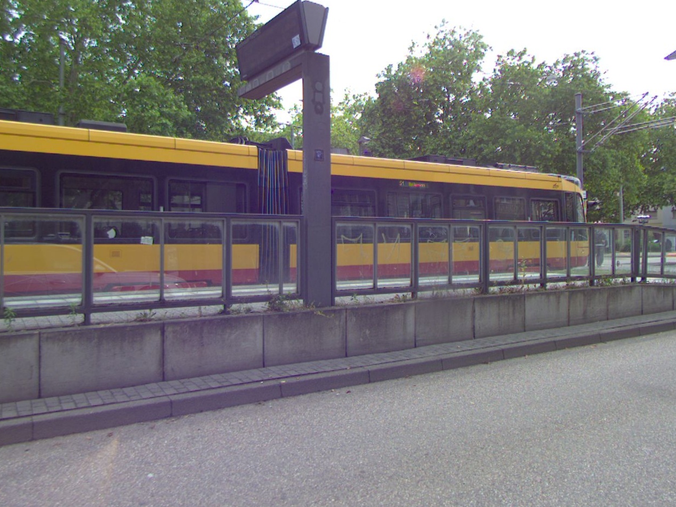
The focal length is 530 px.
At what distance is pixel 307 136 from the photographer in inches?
221

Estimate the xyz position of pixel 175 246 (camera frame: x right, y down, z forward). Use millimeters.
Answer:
(-3297, -141, 10599)

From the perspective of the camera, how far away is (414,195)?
17.8 m

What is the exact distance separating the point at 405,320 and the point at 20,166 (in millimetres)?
7220

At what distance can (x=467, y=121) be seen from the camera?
5097 centimetres

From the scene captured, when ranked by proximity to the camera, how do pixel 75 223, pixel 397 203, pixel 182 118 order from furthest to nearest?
1. pixel 182 118
2. pixel 397 203
3. pixel 75 223

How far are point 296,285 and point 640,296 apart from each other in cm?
661

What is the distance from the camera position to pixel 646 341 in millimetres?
7621

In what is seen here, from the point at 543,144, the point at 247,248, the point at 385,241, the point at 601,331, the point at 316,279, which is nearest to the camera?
the point at 316,279

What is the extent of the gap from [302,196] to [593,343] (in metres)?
4.41

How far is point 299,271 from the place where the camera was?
5.68 meters

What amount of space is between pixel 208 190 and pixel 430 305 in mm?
8444

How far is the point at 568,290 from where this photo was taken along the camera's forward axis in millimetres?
8094

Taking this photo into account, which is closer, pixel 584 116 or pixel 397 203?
pixel 397 203

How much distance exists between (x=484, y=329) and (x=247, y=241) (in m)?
5.98

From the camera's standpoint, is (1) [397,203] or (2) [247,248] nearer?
(2) [247,248]

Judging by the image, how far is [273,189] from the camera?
475 inches

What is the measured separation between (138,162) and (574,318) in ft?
26.6

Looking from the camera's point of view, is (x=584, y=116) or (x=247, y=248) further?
(x=584, y=116)

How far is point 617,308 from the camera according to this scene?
8983 mm

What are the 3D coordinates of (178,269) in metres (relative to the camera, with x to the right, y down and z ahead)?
(-3.26, 0.31, 10.70)

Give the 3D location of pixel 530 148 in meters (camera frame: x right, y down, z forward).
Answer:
(15.47, -8.20, 44.42)

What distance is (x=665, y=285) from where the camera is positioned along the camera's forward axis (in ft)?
32.2
